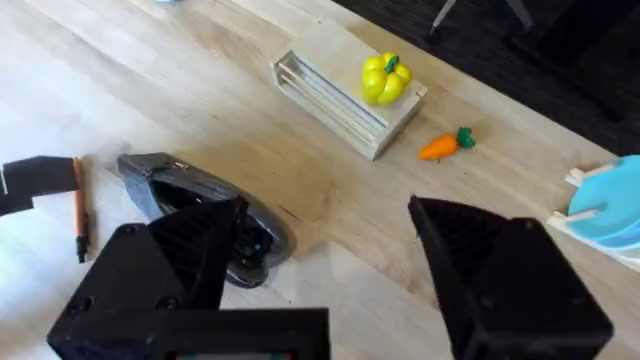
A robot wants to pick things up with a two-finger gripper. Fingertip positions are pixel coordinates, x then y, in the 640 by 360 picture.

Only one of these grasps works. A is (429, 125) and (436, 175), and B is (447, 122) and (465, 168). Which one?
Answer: A

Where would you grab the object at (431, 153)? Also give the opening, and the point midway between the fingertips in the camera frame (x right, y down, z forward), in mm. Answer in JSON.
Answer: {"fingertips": [[429, 134], [439, 166]], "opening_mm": 48, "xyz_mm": [153, -34, 510]}

